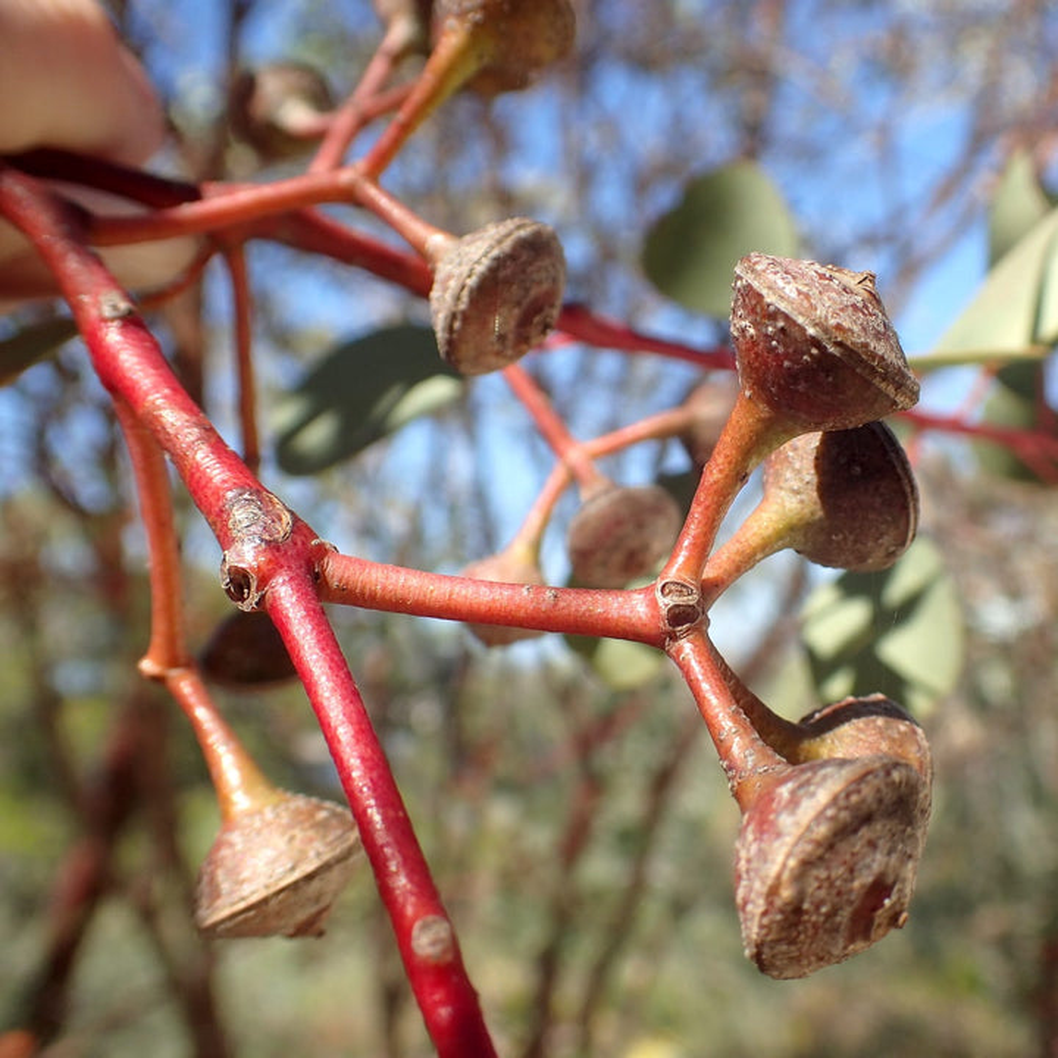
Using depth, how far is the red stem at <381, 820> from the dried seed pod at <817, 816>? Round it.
The distance is about 0.03 metres.
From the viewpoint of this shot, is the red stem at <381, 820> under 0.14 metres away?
yes
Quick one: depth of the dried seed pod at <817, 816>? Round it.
0.11 metres from the camera.
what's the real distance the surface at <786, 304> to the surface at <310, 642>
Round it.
approx 0.04 metres
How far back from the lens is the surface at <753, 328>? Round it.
About 0.13 metres from the camera.
